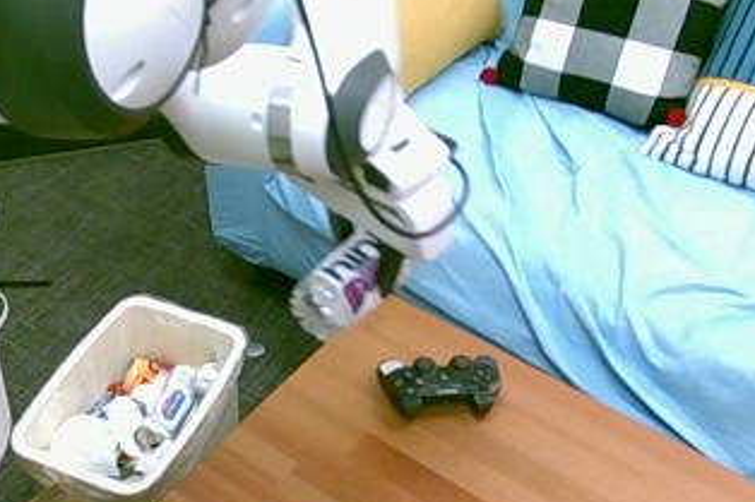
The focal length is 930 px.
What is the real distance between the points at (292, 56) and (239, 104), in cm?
5.4
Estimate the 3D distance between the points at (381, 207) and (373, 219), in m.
0.02
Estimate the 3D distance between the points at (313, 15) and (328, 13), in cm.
1.1
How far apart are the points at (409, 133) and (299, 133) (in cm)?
15.3
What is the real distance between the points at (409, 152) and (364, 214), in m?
0.10
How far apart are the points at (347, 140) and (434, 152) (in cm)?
13.4
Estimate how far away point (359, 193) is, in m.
0.87
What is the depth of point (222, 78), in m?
0.71
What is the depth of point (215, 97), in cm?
71.0
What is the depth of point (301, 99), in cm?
68.6
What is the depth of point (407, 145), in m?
0.80
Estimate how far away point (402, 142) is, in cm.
80.2
